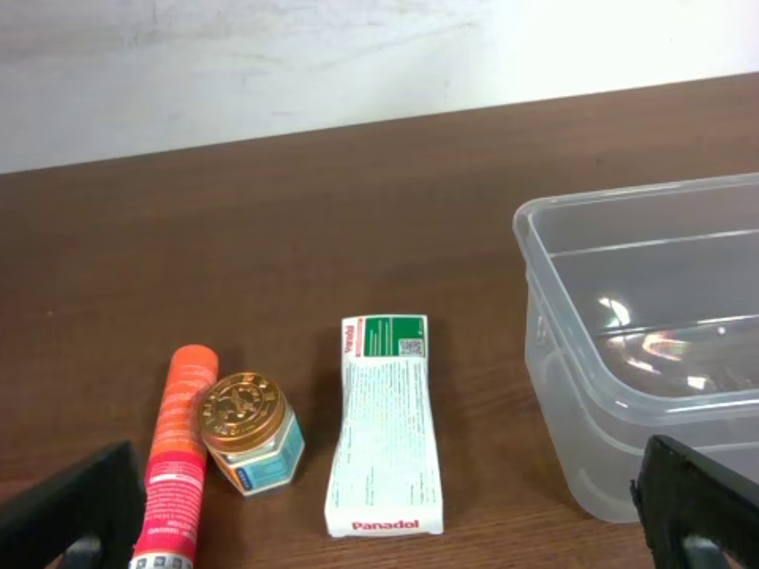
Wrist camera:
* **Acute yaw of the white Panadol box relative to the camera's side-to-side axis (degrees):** 89
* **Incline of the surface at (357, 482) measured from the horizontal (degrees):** 3
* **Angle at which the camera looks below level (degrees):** 40
